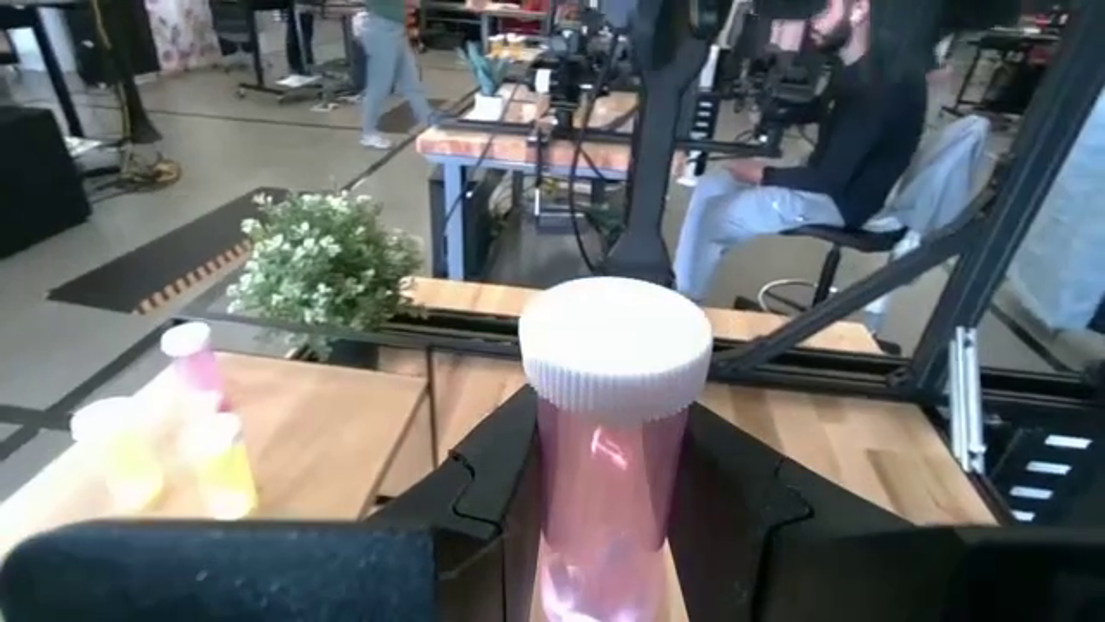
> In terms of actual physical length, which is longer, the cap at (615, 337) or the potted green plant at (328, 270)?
the potted green plant
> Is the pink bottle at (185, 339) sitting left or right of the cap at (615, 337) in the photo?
left
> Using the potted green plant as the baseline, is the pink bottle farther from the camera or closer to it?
closer
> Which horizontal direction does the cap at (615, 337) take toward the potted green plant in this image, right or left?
left
